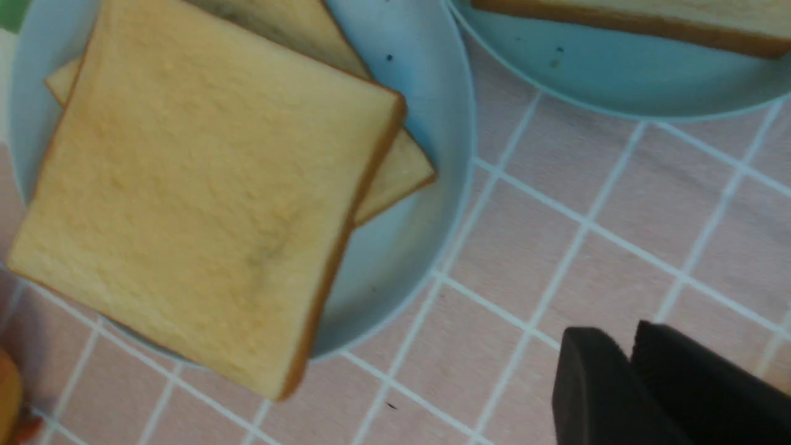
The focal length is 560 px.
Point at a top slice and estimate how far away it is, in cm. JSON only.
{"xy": [224, 138], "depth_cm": 21.4}
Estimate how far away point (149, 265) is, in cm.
21.6
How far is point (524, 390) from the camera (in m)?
0.230
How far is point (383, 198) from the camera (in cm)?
22.2
